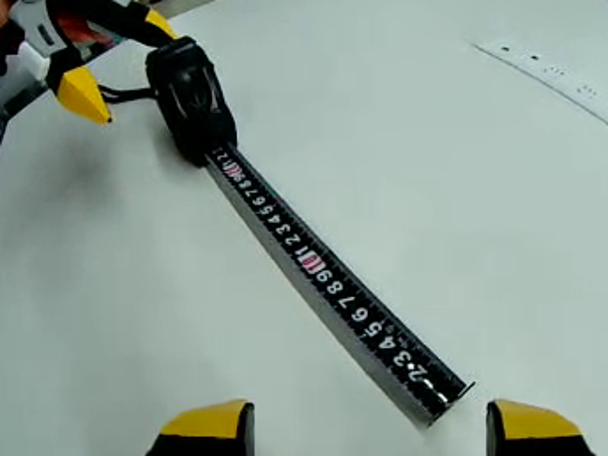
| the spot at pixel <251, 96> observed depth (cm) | 33 |
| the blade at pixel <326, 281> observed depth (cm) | 19 |
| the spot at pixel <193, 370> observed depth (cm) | 19 |
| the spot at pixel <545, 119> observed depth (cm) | 26 |
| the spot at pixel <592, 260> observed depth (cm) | 18 |
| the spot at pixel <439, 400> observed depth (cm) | 14 |
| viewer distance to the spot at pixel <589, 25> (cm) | 39 |
